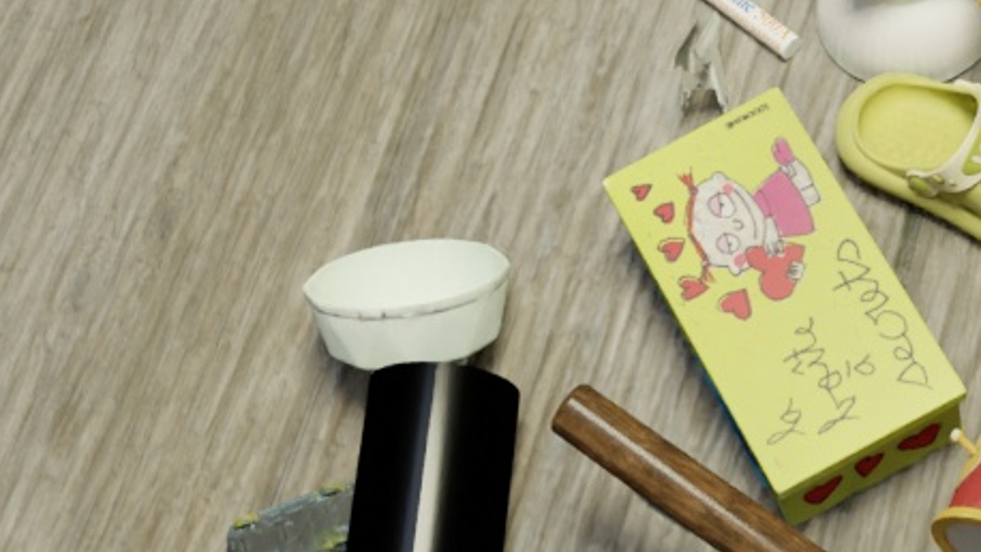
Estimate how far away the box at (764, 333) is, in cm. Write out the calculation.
Opposite edges: (695, 129), (891, 476)
Physical span: about 22.7 cm
Apparent span = sqrt((891 - 695)^2 + (476 - 129)^2) = 399 px
Focal length: about 1970 px
Depth = focal length * physical span / apparent span = 1970 * 22.7 / 399 = 112.1 cm
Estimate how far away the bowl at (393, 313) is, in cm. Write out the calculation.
Opposite edges: (303, 294), (509, 269)
Physical span: about 12.1 cm
Apparent span = sqrt((509 - 303)^2 + (294 - 269)^2) = 208 px
Depth = focal length * physical span / apparent span = 1970 * 12.1 / 208 = 114.6 cm
